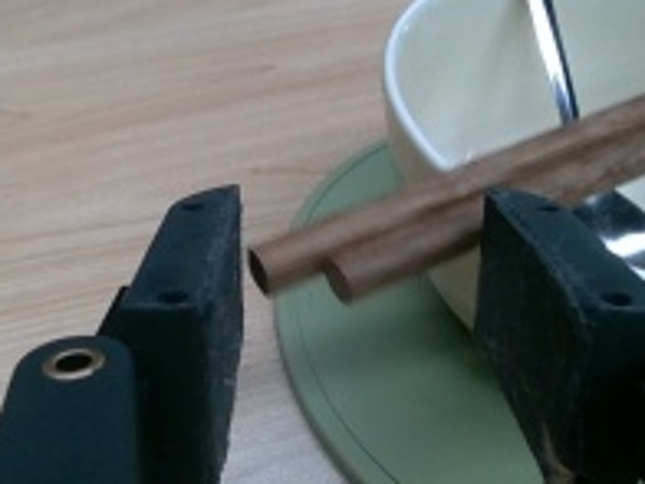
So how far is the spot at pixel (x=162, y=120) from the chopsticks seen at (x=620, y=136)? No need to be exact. roughly 17 cm
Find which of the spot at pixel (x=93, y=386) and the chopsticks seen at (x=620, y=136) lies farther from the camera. The chopsticks seen at (x=620, y=136) is further away.
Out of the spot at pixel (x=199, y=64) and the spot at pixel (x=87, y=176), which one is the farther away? the spot at pixel (x=199, y=64)
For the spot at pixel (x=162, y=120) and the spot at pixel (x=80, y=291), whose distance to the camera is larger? That would be the spot at pixel (x=162, y=120).
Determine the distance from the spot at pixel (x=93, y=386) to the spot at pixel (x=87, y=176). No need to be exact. My estimate is 17 cm.
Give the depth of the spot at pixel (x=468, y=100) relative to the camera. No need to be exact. Approximately 19 cm.
